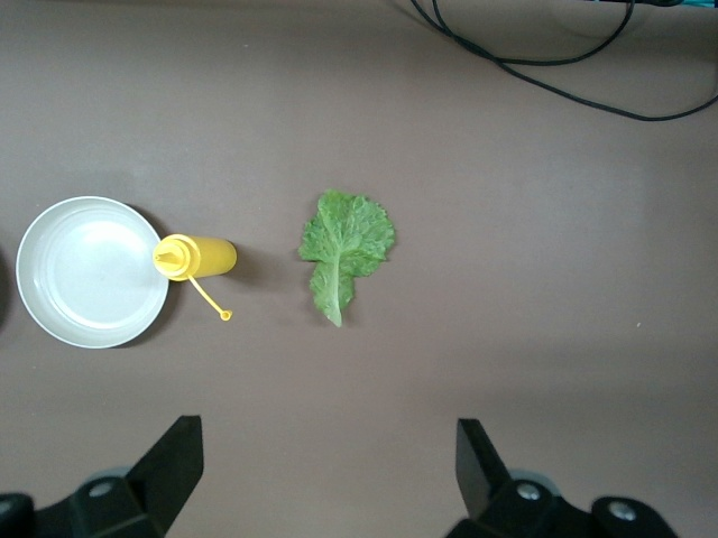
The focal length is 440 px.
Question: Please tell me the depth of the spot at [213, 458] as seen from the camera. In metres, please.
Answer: 0.600 m

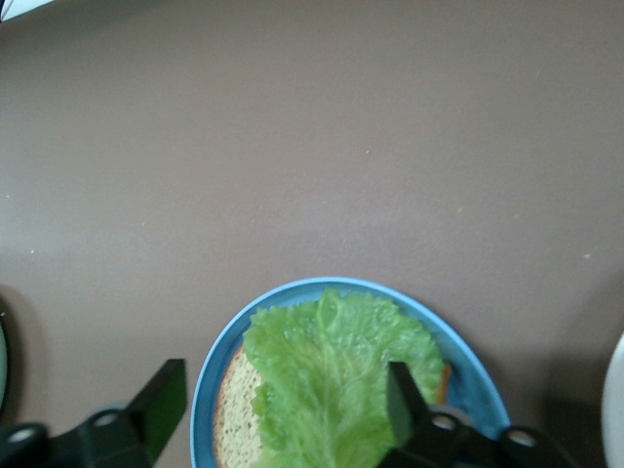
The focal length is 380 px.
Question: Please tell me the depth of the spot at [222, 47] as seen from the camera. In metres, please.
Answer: 0.329 m

